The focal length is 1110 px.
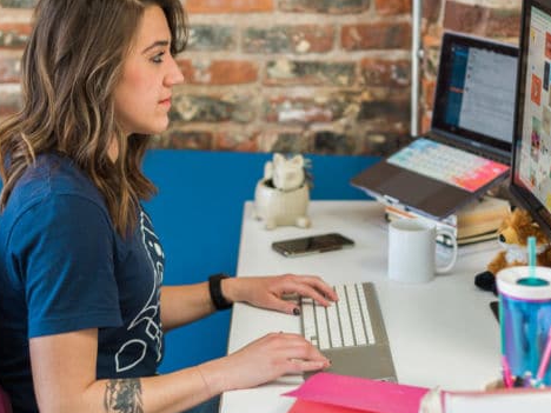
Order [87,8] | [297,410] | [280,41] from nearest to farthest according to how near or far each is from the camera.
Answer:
[297,410] < [87,8] < [280,41]

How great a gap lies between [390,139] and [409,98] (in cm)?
11

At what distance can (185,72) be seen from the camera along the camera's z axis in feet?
8.52

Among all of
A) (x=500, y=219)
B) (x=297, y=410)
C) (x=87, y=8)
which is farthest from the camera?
(x=500, y=219)

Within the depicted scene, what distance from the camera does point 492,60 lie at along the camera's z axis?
6.88 ft

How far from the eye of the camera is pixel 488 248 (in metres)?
2.08

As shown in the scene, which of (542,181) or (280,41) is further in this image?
(280,41)

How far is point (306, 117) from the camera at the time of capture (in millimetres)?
2627

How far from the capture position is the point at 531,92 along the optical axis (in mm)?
1774

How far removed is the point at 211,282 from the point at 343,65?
86cm

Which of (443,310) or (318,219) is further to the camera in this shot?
(318,219)

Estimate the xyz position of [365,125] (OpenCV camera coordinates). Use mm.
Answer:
(214, -193, 2629)

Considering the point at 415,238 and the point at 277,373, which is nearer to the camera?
the point at 277,373

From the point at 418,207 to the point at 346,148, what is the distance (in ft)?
1.95

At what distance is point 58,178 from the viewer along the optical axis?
4.98 feet

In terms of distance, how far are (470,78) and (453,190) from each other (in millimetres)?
239

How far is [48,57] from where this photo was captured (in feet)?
5.30

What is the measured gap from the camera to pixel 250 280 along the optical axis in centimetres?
188

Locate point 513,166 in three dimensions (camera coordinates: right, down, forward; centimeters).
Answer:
(41, -7, 190)

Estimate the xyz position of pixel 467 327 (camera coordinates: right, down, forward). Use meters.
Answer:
(0.30, 0.19, 1.71)

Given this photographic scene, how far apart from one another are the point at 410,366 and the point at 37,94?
0.67 meters

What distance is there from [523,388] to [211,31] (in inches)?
62.8

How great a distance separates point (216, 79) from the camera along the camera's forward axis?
2599 mm
